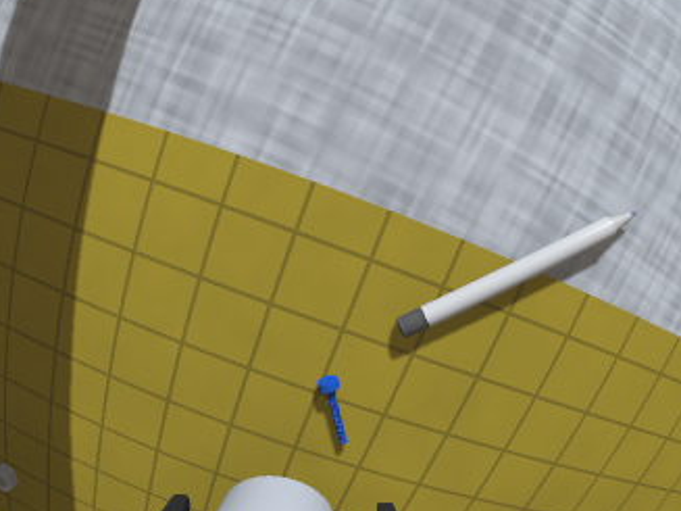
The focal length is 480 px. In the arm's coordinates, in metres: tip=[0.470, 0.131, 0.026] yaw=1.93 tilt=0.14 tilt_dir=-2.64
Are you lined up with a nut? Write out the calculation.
Nut: at (5, 476)
Going straight down, the gripper lands at: (304, 387)
Offset right in the image ≈ -0.190 m
Offset up in the image ≈ -0.075 m
Image right, in the arm's axes = (cos(yaw), sin(yaw)) = (cos(1.93), sin(1.93)) = (-0.352, 0.936)
Image up, in the arm's axes = (-sin(yaw), cos(yaw)) = (-0.936, -0.352)
Move = offset right × image right + offset up × image up = -0.190 × (-0.352, 0.936) + (-0.075) × (-0.936, -0.352) = (0.137, -0.151) m
Goal = tip + move = (0.470, 0.131) + (0.137, -0.151) = (0.607, -0.020) m
Distance to move = √(0.137² + (-0.151)²) = 0.204 m
Lined up (within 0.02 m)? 0.204 ≥ 0.02, so no
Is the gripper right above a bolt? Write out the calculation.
Bolt: at (334, 405)
Going straight down, the gripper lands at: (304, 387)
Offset right in the image ≈ 0.014 m
Offset up in the image ≈ -0.006 m
Image right, in the arm's axes = (cos(yaw), sin(yaw)) = (cos(1.93), sin(1.93)) = (-0.352, 0.936)
Image up, in the arm's axes = (-sin(yaw), cos(yaw)) = (-0.936, -0.352)
Move = offset right × image right + offset up × image up = 0.014 × (-0.352, 0.936) + (-0.006) × (-0.936, -0.352) = (0.001, 0.015) m
Goal = tip + move = (0.470, 0.131) + (0.001, 0.015) = (0.471, 0.146) m
Distance to move = √(0.001² + 0.015²) = 0.015 m
Lined up (within 0.02 m)? 0.015 < 0.02, so yes
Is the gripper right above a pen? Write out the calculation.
Pen: at (511, 274)
Going straight down, the gripper lands at: (304, 387)
Offset right in the image ≈ 0.086 m
Offset up in the image ≈ 0.055 m
Image right, in the arm's axes = (cos(yaw), sin(yaw)) = (cos(1.93), sin(1.93)) = (-0.352, 0.936)
Image up, in the arm's axes = (-sin(yaw), cos(yaw)) = (-0.936, -0.352)
Move = offset right × image right + offset up × image up = 0.086 × (-0.352, 0.936) + 0.055 × (-0.936, -0.352) = (-0.082, 0.061) m
Goal = tip + move = (0.470, 0.131) + (-0.082, 0.061) = (0.388, 0.192) m
Distance to move = √((-0.082)² + 0.061²) = 0.102 m
Lined up (within 0.02 m)? 0.102 ≥ 0.02, so no
